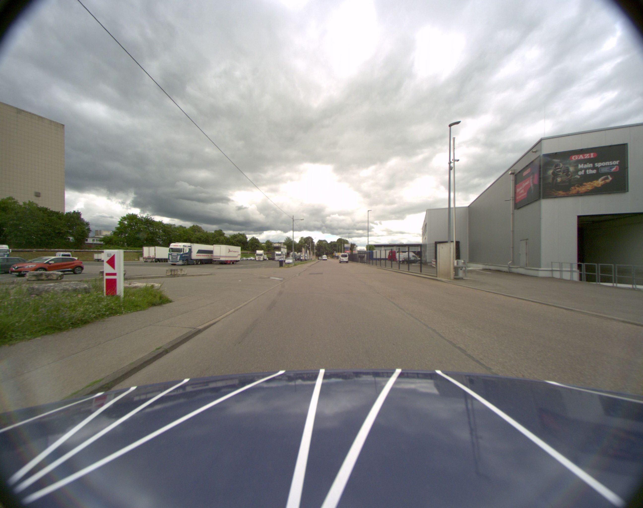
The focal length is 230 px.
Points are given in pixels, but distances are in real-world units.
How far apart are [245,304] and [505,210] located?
25114 mm

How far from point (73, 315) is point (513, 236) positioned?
26.7 metres

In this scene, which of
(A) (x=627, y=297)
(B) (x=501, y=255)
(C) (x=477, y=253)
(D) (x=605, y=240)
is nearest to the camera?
(A) (x=627, y=297)

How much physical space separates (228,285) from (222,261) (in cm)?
3669

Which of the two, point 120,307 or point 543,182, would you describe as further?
point 543,182

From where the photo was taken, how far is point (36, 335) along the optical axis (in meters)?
3.90

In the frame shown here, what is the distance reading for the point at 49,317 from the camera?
4010 millimetres

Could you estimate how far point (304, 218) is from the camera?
36.7 m

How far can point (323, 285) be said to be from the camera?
42.8ft

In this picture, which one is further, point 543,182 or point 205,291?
point 543,182

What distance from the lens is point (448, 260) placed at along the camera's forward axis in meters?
12.7

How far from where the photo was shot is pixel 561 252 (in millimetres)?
15031

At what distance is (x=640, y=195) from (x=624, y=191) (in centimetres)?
80

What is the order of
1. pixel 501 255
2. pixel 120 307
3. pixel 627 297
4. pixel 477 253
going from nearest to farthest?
pixel 120 307 < pixel 627 297 < pixel 501 255 < pixel 477 253

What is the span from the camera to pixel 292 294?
9963 mm

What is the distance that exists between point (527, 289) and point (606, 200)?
11.0 metres

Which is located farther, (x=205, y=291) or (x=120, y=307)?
(x=205, y=291)

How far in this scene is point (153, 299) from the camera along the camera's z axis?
22.2 ft

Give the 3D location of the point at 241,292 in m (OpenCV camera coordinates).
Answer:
(-3.74, 1.66, 10.39)

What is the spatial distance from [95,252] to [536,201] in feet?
315

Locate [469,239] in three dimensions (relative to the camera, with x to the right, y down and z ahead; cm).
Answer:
(2336, -269, 3601)

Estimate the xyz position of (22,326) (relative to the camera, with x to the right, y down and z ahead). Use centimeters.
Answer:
(-512, 118, 385)

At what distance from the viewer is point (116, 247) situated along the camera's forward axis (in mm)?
76449
